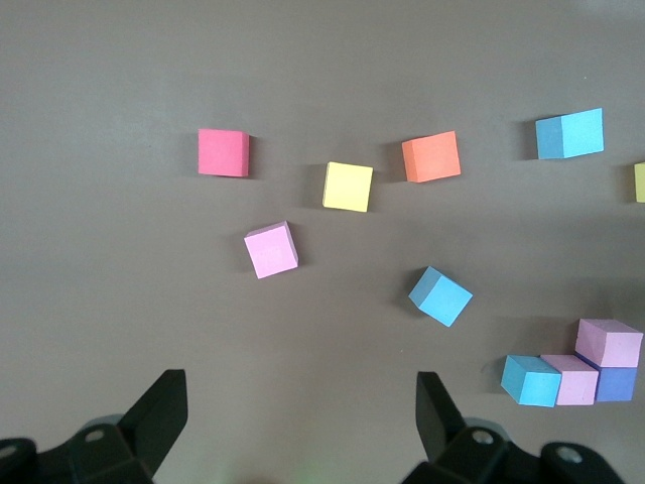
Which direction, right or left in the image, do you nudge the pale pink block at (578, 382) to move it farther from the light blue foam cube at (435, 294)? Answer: right
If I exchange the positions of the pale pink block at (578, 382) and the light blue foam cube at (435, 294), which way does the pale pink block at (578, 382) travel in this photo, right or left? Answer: left
